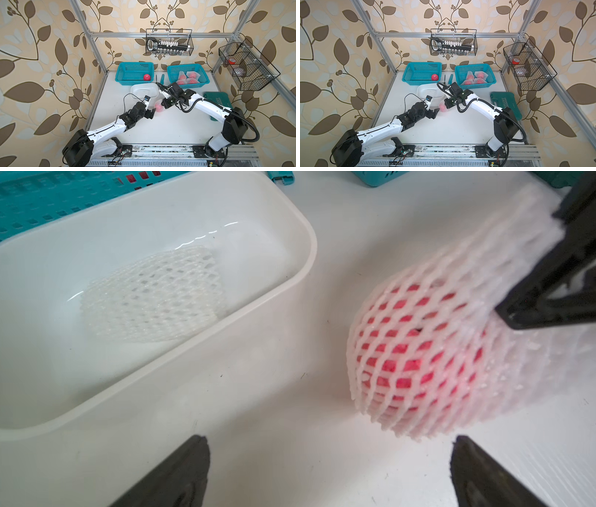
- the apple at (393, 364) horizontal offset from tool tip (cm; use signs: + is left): -3.2
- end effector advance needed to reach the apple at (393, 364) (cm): 3.8
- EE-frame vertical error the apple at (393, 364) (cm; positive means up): 0.6
